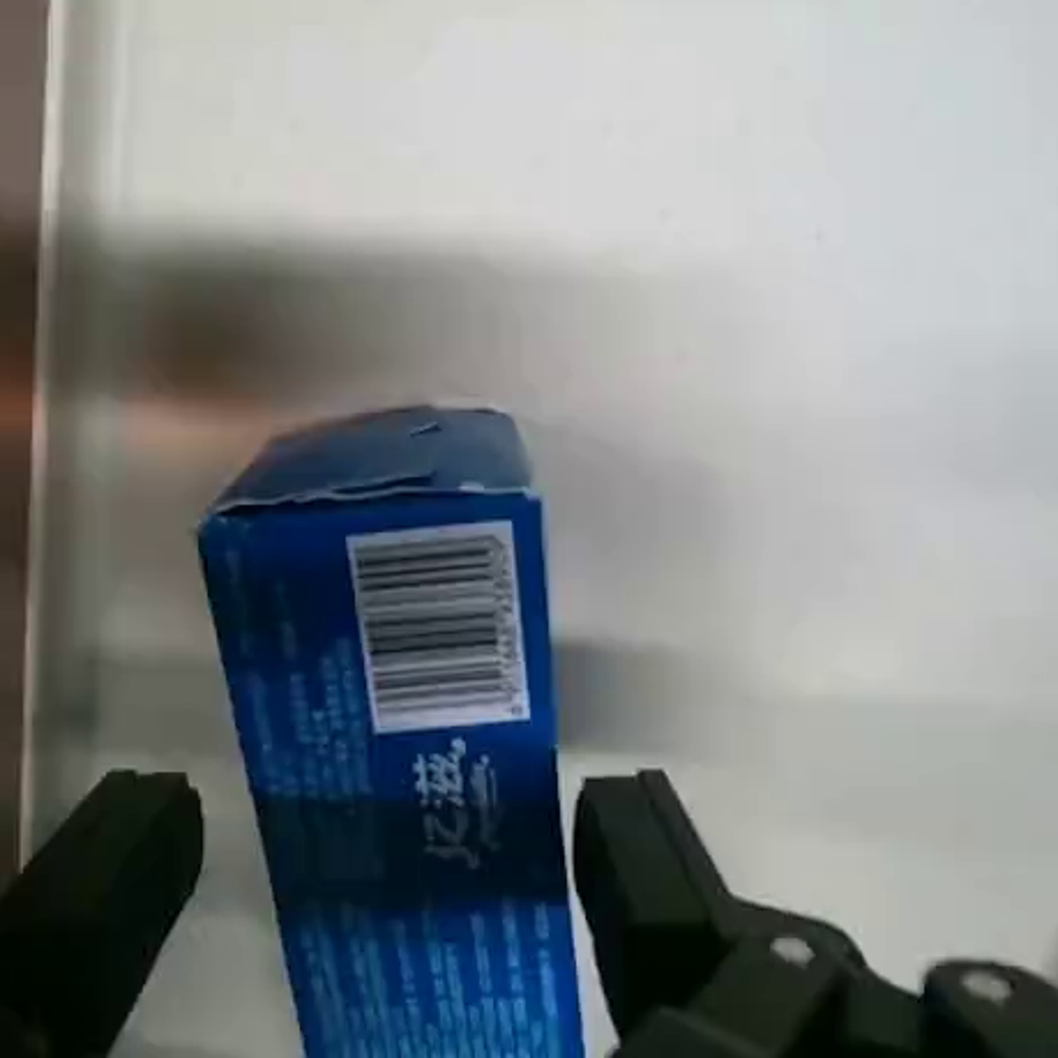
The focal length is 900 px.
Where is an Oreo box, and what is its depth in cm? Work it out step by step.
Position in the image: (374, 556)
Endpoints: (244, 750), (554, 726)
Size in pixels = √((554 − 244)² + (750 − 726)²) = 311 px
Physical size ≈ 5.1 cm
Depth = focal length × physical size ÷ size in pixels = 900 × 5.1 ÷ 311 = 14.8 cm
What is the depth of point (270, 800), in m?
0.149
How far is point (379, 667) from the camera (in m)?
0.141
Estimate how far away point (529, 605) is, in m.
0.137
